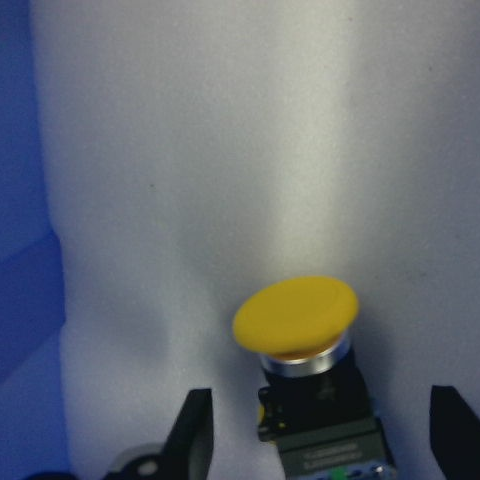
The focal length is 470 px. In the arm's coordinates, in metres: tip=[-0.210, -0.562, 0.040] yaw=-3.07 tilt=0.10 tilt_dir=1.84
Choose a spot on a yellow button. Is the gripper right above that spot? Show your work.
Yellow button: at (302, 314)
Spot straight below the gripper: (320, 407)
Gap right in the image ≈ -0.005 m
Gap up in the image ≈ 0.036 m
Image right, in the arm's axes = (cos(yaw), sin(yaw)) = (cos(-3.07), sin(-3.07)) = (-0.997, -0.072)
Image up, in the arm's axes = (-sin(yaw), cos(yaw)) = (0.072, -0.997)
Move = gap right * image right + gap up * image up = -0.005 * (-0.997, -0.072) + 0.036 * (0.072, -0.997) = (0.008, -0.036) m
Goal = tip + move = (-0.210, -0.562) + (0.008, -0.036) = (-0.202, -0.598) m
Length of the move = sqrt(0.008^2 + (-0.036)^2) = 0.037 m
Lined up (within 0.02 m)? 0.037 >= 0.02, so no
